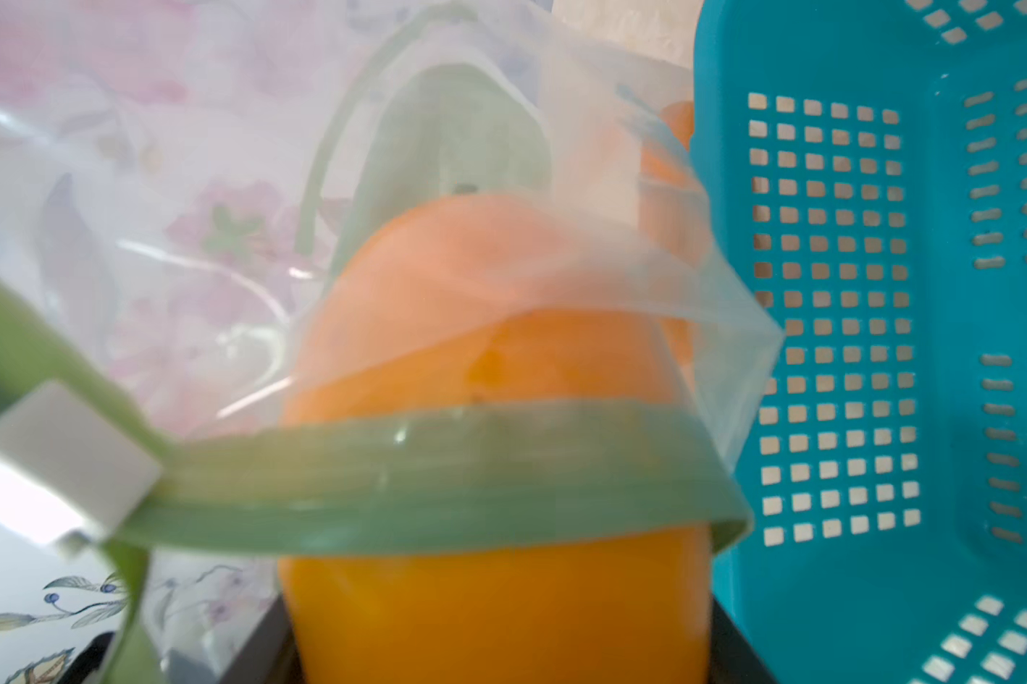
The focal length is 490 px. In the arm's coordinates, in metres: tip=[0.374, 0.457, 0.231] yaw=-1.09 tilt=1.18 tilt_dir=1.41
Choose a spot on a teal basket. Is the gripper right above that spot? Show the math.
Teal basket: at (960, 146)
Spot straight below the gripper: (994, 473)
Gap right in the image ≈ 0.003 m
Gap up in the image ≈ 0.123 m
Image right, in the arm's axes = (cos(yaw), sin(yaw)) = (cos(-1.09), sin(-1.09)) = (0.462, -0.887)
Image up, in the arm's axes = (-sin(yaw), cos(yaw)) = (0.887, 0.462)
Move = gap right · image right + gap up · image up = 0.003 · (0.462, -0.887) + 0.123 · (0.887, 0.462) = (0.110, 0.054) m
New position = tip + move = (0.374, 0.457) + (0.110, 0.054) = (0.484, 0.511) m
Length of the move = √(0.110² + 0.054²) = 0.123 m
Lined up (within 0.02 m)? 0.123 ≥ 0.02, so no
